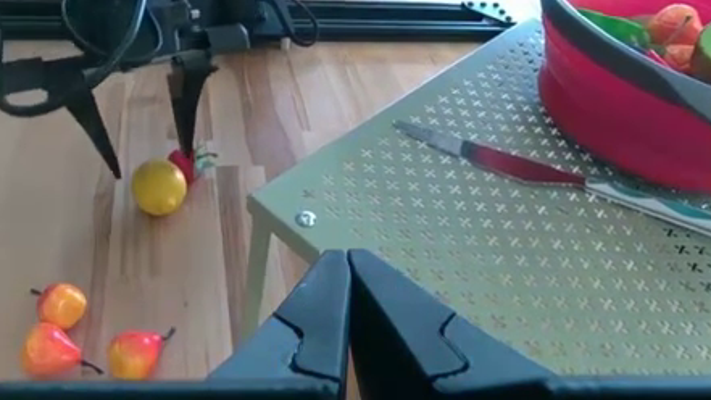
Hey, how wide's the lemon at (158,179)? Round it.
4 cm
